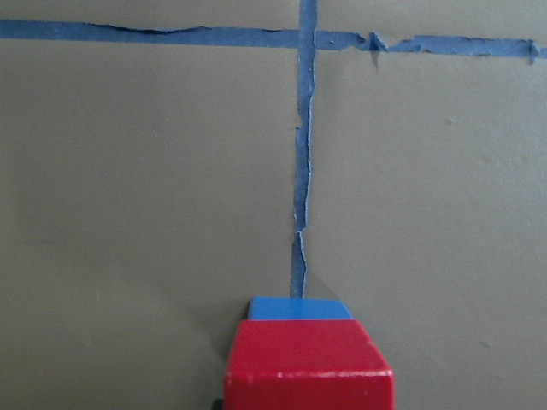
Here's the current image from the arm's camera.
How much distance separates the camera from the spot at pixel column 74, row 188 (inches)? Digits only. 8.5
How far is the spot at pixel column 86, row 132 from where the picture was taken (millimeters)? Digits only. 215
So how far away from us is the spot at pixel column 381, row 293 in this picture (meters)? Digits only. 0.223
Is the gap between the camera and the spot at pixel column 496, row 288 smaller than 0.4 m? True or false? true
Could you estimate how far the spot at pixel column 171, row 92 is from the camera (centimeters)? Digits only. 21.6
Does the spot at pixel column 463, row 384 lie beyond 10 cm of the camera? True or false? true
